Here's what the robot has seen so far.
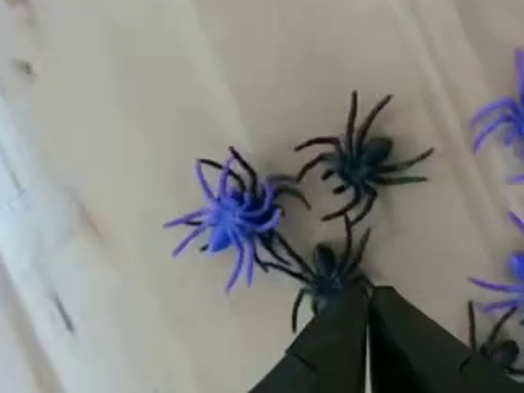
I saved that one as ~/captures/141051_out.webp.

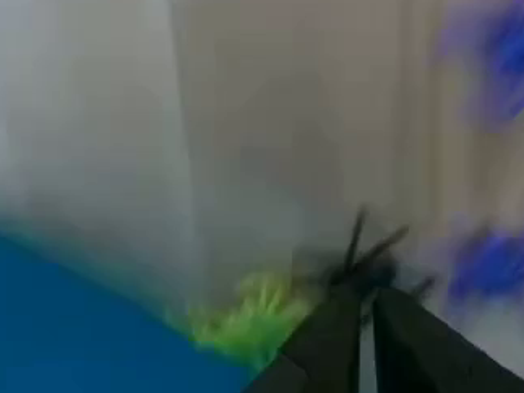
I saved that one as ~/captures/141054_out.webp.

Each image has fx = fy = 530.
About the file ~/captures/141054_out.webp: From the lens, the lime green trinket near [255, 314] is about 13.2cm away.
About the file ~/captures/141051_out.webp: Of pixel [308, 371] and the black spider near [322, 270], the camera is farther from the black spider near [322, 270].
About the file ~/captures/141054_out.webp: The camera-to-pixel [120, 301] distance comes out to 14.0cm.
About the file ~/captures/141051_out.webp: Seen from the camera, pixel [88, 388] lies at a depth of 16.6cm.
